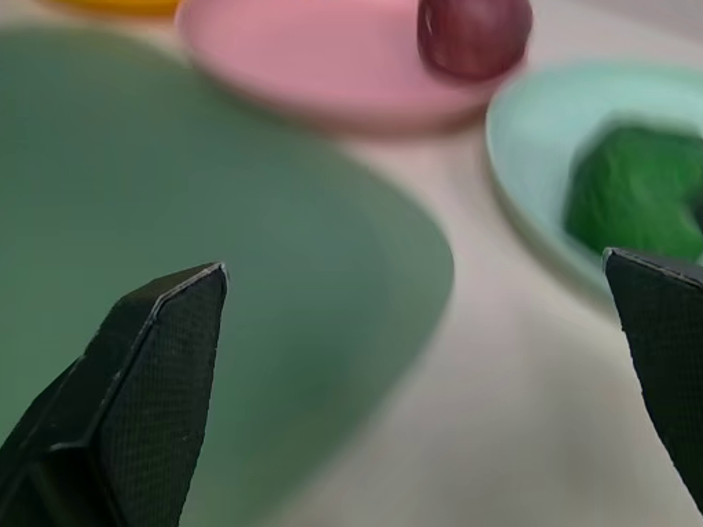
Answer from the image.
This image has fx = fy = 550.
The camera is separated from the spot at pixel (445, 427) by 6.1 inches.
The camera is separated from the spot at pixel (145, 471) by 2.6 inches.
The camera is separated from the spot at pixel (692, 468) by 3.0 inches.
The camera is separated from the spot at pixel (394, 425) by 6.1 inches.
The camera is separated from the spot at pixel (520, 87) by 10.6 inches.
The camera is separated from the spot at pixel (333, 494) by 5.5 inches.
